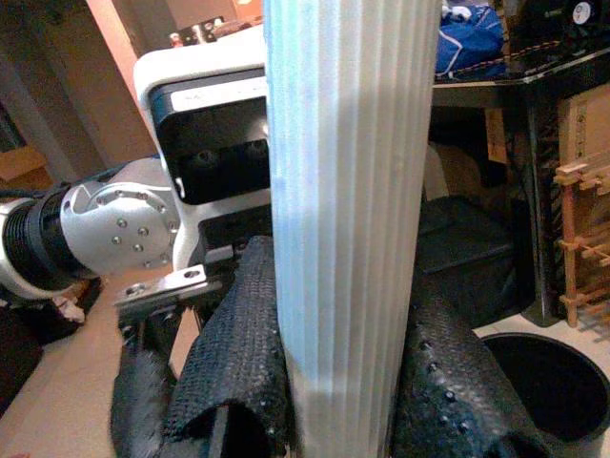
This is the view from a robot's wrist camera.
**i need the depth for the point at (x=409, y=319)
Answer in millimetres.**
66 mm

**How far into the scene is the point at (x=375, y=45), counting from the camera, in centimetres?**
6.0 cm

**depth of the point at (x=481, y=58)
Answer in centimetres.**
96.8 cm

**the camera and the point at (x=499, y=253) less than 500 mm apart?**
no

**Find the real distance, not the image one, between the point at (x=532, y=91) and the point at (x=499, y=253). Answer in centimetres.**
41.4 cm

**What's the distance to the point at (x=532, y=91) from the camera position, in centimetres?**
81.8 cm

